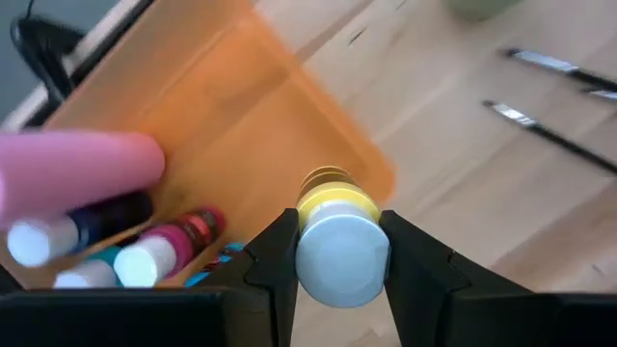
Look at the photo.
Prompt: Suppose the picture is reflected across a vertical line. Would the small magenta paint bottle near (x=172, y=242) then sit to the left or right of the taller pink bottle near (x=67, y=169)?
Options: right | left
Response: left

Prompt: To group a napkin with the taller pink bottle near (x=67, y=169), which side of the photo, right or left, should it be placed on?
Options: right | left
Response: left

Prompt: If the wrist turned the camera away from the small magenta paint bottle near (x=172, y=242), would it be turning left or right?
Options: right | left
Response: right

